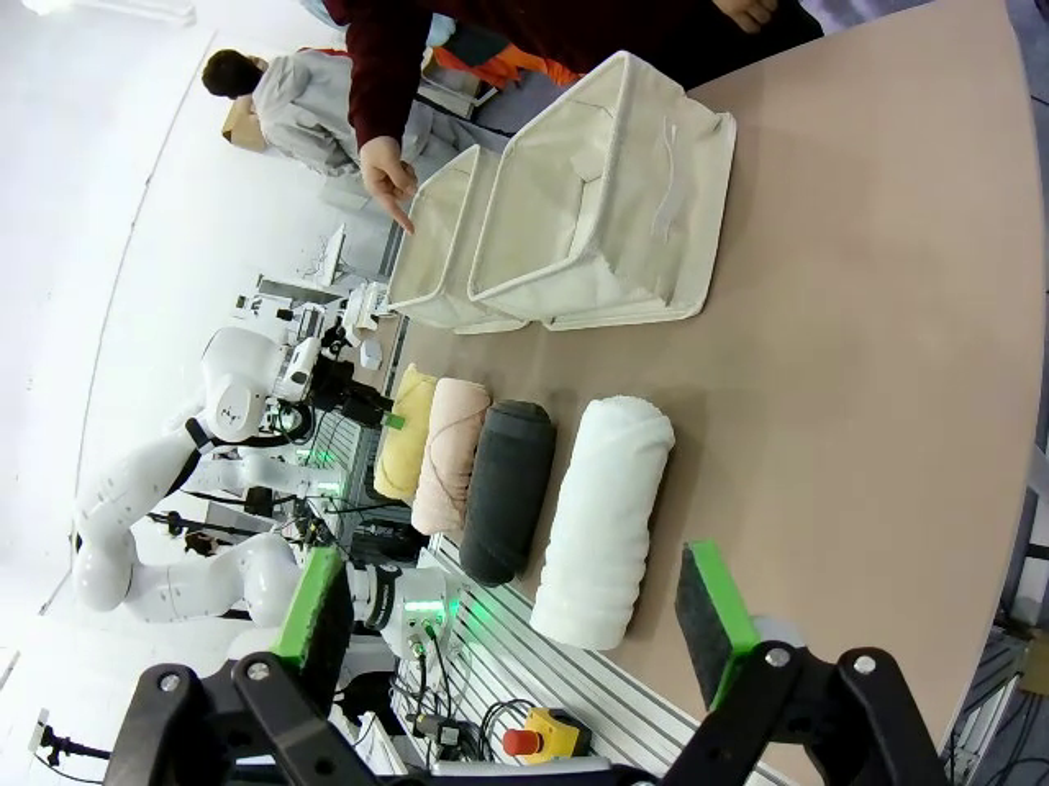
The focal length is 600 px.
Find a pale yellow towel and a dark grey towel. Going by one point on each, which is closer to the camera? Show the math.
Pale yellow towel: at (399, 465), depth ≈ 96.8 cm
Dark grey towel: at (515, 449), depth ≈ 63.2 cm
Comparison: 63.2 < 96.8
Answer: dark grey towel
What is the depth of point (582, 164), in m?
0.706
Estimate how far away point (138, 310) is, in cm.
426.1
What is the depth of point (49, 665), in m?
2.912
